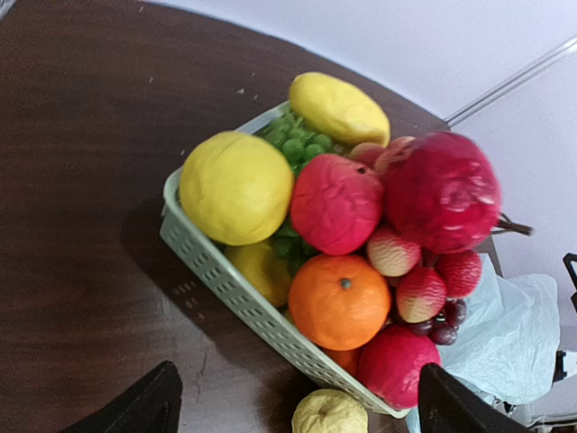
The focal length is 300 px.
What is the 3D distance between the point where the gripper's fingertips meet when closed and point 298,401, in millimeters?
221

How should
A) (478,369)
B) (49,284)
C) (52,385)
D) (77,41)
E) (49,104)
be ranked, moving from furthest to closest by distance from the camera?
1. (478,369)
2. (77,41)
3. (49,104)
4. (49,284)
5. (52,385)

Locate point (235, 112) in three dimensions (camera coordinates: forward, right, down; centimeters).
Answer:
(36.4, -7.7, -14.5)

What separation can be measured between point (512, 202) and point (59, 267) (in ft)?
3.330

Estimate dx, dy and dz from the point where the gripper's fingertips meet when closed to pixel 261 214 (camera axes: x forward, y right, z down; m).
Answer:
(0.090, -0.022, -0.060)

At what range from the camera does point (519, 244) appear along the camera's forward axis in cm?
72.7

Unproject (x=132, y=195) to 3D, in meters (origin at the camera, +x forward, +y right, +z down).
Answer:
(0.254, -0.153, -0.029)

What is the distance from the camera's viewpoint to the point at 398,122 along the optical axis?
636mm

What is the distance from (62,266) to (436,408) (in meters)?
0.267

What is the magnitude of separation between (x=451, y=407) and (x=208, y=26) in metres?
0.526

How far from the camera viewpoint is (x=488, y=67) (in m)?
0.660

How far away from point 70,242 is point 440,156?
0.912 feet

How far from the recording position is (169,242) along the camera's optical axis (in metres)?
0.250

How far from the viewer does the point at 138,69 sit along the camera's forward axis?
30.0 cm

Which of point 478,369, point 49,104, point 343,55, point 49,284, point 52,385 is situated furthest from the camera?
point 343,55

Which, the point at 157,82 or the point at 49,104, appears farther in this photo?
the point at 157,82

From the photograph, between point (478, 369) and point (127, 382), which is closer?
point (127, 382)

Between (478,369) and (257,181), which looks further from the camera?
(478,369)

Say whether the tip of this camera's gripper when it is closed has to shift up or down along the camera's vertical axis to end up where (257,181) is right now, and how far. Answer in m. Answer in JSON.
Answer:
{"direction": "up", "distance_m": 0.079}

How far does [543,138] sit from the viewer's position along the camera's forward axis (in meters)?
0.660

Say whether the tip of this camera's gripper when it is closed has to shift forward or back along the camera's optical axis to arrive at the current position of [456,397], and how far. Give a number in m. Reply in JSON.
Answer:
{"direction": "back", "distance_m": 0.027}

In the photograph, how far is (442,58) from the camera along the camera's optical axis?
62.0 centimetres

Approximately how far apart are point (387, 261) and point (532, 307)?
387 millimetres

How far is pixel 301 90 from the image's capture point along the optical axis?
10.37 inches

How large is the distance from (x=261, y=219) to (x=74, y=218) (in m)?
0.173

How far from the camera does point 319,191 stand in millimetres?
185

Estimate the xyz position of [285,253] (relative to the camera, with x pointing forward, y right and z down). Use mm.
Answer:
(244, -9, 22)
